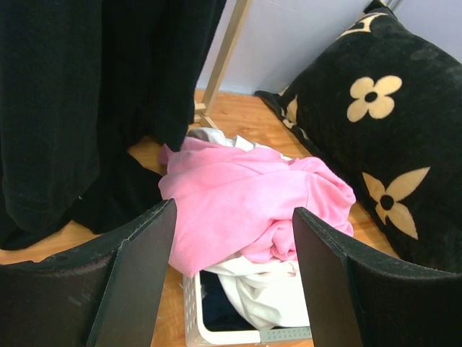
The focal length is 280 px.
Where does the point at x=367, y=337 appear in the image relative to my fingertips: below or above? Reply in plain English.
In the image, the point at x=367, y=337 is below the fingertips.
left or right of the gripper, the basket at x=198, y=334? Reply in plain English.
Left, judging by the image.
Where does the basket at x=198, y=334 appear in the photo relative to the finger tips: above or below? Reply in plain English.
The basket at x=198, y=334 appears below the finger tips in the photo.
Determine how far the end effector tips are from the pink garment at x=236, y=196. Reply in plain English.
The pink garment is 14 cm away.
